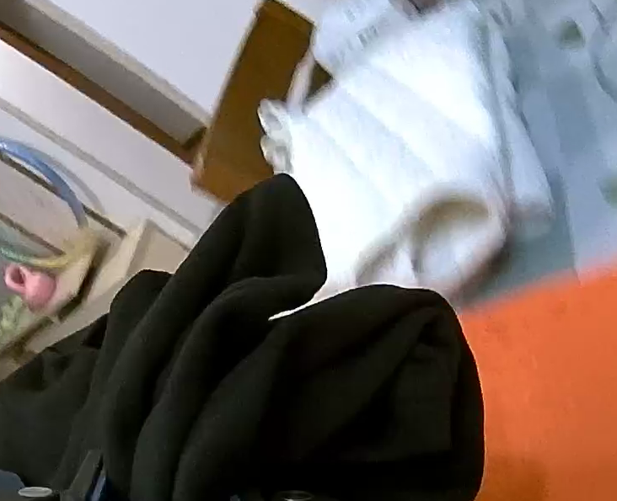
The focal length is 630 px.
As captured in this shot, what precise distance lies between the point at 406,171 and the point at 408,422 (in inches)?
14.28

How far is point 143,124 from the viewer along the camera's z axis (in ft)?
9.948

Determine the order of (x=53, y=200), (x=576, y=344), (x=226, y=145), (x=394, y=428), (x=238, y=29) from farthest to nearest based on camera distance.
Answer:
(x=53, y=200)
(x=238, y=29)
(x=226, y=145)
(x=576, y=344)
(x=394, y=428)

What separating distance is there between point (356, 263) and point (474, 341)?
4.03 inches

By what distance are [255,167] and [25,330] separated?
288.8 centimetres

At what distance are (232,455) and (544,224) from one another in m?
0.404

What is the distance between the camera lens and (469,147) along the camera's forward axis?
42.9 centimetres

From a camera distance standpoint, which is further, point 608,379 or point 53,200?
point 53,200

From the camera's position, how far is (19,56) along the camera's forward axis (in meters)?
2.581

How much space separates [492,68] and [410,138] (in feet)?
0.368

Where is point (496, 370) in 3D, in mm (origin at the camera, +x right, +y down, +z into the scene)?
(131, 77, 412)

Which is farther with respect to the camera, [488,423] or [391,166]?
[391,166]

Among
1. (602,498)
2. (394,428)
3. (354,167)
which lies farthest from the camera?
(354,167)

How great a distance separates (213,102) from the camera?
4.143 ft

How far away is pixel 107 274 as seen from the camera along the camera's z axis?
9.447 feet

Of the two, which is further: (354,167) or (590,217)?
(354,167)

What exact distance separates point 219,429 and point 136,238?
282.1 centimetres

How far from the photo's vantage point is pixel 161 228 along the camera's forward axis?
9.635 feet

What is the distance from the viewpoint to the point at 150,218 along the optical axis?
2910 millimetres

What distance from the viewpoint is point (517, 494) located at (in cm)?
34.3

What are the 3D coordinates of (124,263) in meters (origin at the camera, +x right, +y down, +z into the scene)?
(-0.839, 0.057, 2.790)

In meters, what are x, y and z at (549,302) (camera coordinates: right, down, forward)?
(0.167, 0.031, 0.408)

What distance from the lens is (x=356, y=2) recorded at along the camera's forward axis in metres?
0.785
